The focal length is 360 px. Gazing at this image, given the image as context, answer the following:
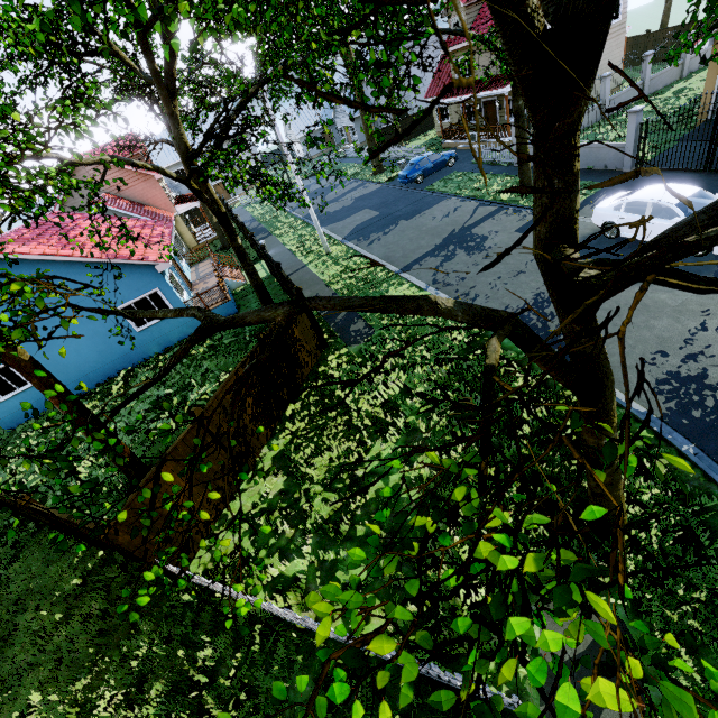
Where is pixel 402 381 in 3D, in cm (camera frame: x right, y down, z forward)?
(129, 69, 1070)

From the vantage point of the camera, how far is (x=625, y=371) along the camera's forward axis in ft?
4.95

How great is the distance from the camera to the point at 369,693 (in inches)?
220

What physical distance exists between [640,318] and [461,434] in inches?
237

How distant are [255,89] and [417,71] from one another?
38.2m

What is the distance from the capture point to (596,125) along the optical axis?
72.4 ft

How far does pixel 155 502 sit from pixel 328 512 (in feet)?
12.1

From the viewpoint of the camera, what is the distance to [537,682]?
1.44 meters

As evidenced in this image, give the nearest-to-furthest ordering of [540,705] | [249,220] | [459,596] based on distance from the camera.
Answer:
[540,705] < [459,596] < [249,220]

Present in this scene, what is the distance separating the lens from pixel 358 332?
45.2ft

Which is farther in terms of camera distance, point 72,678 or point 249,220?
point 249,220

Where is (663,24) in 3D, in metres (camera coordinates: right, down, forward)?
(23.15, -25.45, 27.28)

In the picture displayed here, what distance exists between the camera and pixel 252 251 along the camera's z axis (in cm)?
2636

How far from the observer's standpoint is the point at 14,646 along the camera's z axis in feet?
26.5

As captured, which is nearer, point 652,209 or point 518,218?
point 652,209

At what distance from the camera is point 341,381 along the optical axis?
4.17 ft

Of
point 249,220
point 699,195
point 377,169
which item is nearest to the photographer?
point 699,195

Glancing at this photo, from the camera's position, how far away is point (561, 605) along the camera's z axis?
1.46 meters

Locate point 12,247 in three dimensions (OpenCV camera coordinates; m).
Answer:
(-13.75, -4.44, 14.27)

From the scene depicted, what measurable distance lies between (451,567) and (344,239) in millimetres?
19585

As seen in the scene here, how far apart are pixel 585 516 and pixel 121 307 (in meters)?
19.2

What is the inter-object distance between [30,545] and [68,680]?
17.4 feet
